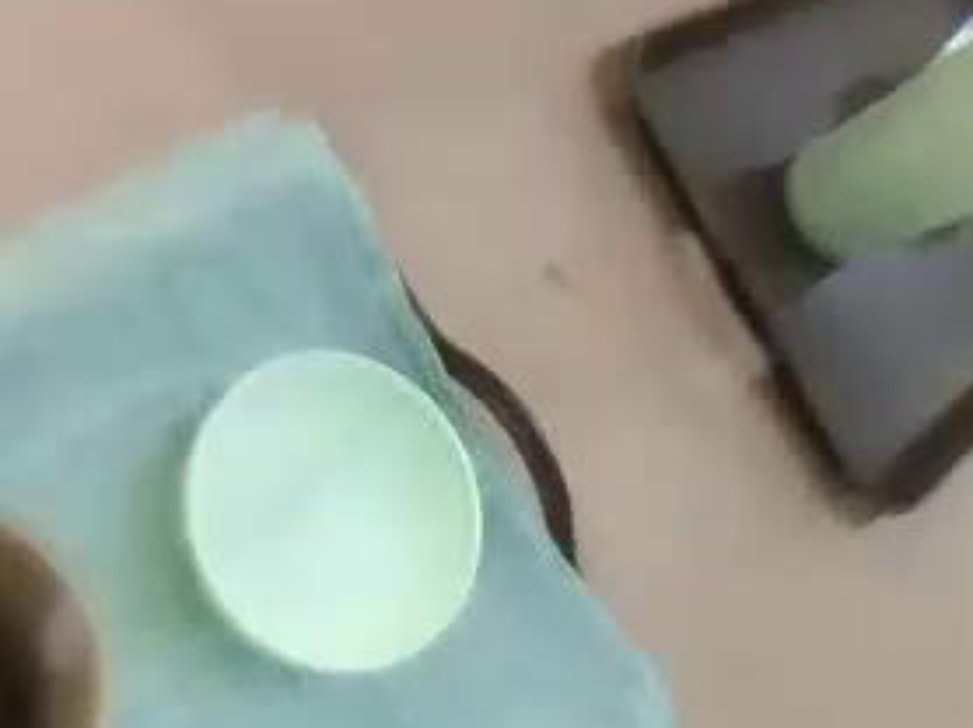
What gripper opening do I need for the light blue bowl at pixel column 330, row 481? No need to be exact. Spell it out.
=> one hundred eleven millimetres
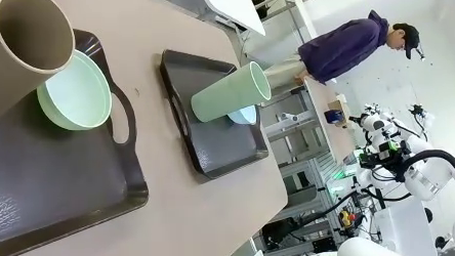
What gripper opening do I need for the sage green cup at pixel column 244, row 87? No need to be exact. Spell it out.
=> seventy-two millimetres
